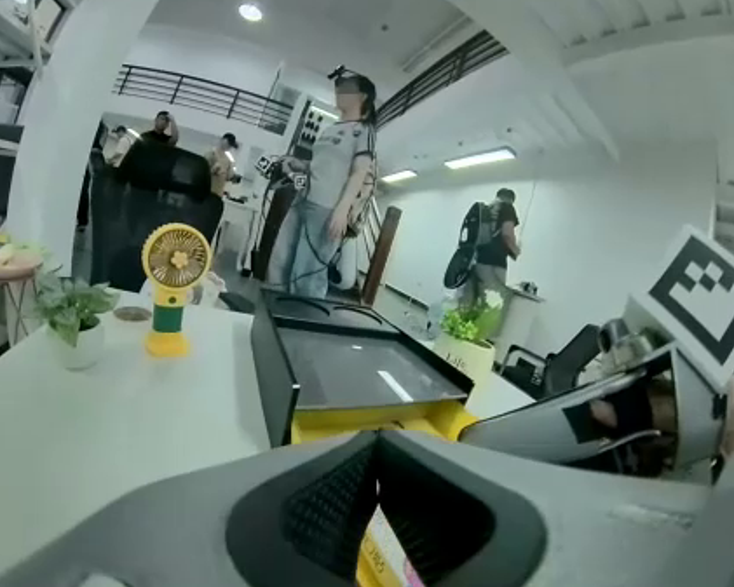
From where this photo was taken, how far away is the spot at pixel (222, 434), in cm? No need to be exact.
Around 20 centimetres.
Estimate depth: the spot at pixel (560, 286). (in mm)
Roughly 2353 millimetres from the viewpoint.
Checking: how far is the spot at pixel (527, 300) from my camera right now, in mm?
Looks like 2348 millimetres.
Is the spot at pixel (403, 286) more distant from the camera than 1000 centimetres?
No.
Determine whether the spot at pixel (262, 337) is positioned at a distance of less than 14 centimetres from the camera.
No.
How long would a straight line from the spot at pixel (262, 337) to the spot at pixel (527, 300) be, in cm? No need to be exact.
Best guess: 267 centimetres.
